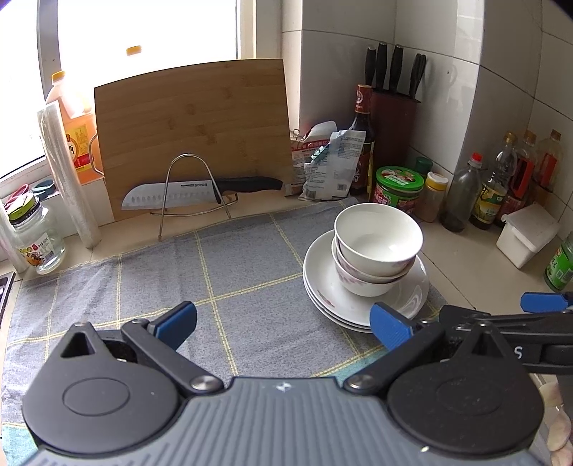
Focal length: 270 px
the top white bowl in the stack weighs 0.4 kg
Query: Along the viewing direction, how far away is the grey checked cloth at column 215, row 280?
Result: 39.9 cm
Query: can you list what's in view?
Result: there's a cleaver, a cutting board, stacked bowls and plates, jars, bottles, a knife block, a wire stand and a checked cloth on a counter.
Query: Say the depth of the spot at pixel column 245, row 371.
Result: 28.9 cm
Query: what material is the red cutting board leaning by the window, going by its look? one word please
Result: wood-brown, not red
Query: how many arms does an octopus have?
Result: eight arms
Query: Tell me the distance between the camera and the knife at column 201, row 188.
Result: 45.1 cm
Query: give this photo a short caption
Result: a robot gripper reaches over a kitchen counter set with dishes, knives and condiments.
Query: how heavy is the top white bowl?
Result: 0.4 kg
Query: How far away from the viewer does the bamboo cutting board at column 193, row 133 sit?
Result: 42.1 cm
